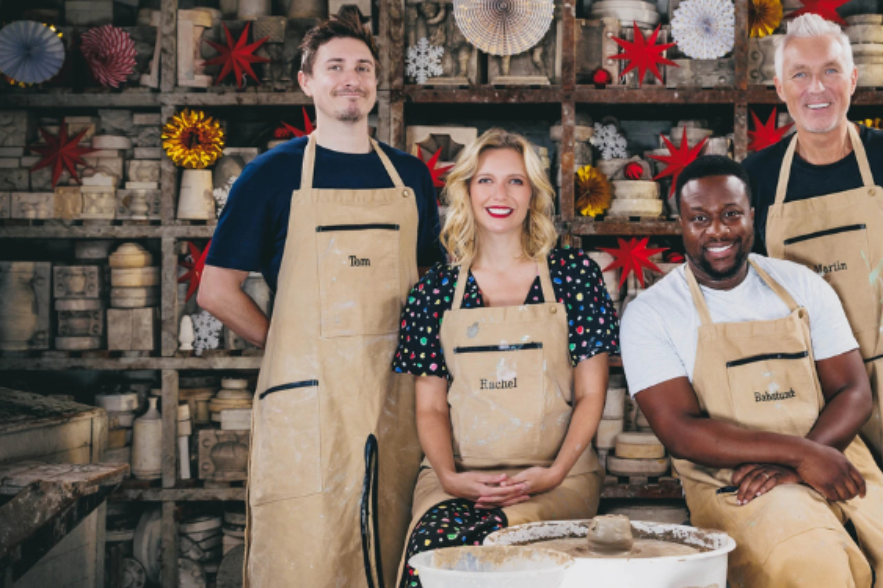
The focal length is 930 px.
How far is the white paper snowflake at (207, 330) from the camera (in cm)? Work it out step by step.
Opposite edges: (201, 310), (201, 355)
True span ≈ 20.1 cm
Apparent span = 355 - 310 = 45 px
Distance = focal length * true span / apparent span = 930 * 20.1 / 45 = 415.4 cm
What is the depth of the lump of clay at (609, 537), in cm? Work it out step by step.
Opposite edges: (586, 536), (633, 536)
True span ≈ 8.6 cm
Apparent span = 633 - 586 = 47 px
Distance = focal length * true span / apparent span = 930 * 8.6 / 47 = 170.2 cm
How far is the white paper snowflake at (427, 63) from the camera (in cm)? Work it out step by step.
Opposite edges: (423, 37), (423, 84)
True span ≈ 20.8 cm
Apparent span = 84 - 37 = 47 px
Distance = focal length * true span / apparent span = 930 * 20.8 / 47 = 411.6 cm
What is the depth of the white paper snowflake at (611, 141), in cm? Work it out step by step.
Opposite edges: (590, 142), (627, 142)
True span ≈ 17.1 cm
Apparent span = 627 - 590 = 37 px
Distance = focal length * true span / apparent span = 930 * 17.1 / 37 = 429.8 cm
